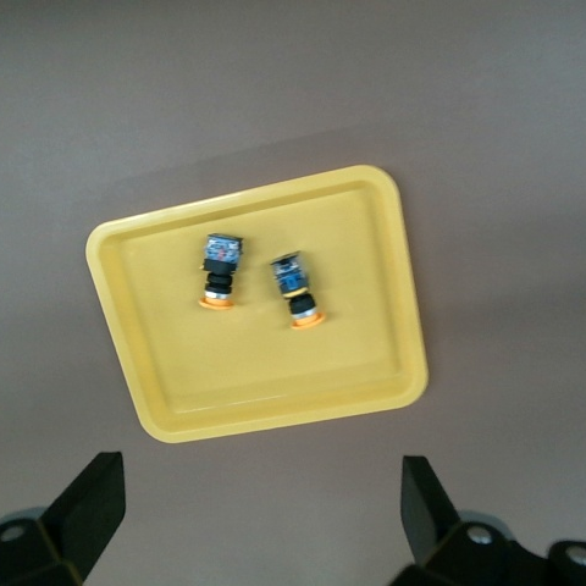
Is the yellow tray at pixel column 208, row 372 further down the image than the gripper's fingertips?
no
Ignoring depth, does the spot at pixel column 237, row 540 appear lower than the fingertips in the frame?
yes
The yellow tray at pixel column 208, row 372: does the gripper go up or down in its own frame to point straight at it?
down
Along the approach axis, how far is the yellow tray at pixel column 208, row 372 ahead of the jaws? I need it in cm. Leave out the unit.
39.2
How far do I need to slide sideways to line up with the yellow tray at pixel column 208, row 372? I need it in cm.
9.4 left
